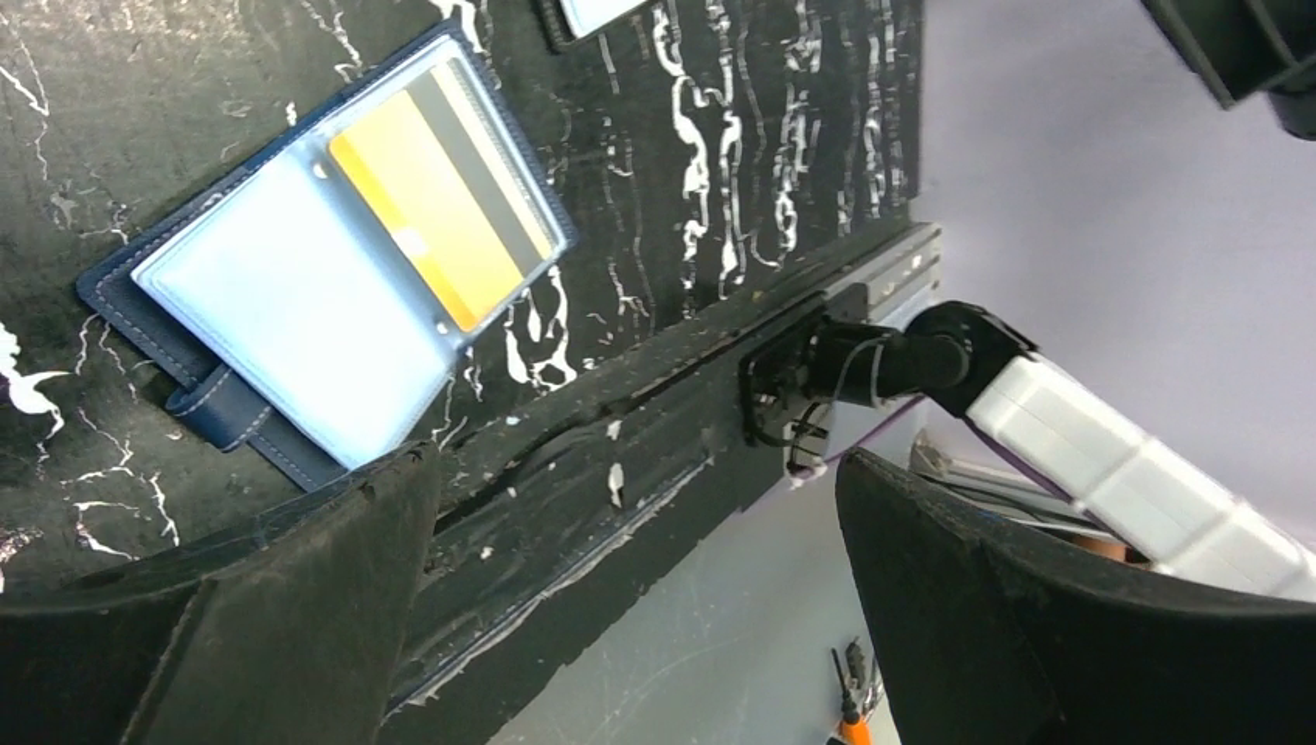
grip width for the yellow-orange credit card	8 cm
the yellow-orange credit card camera depth	24 cm
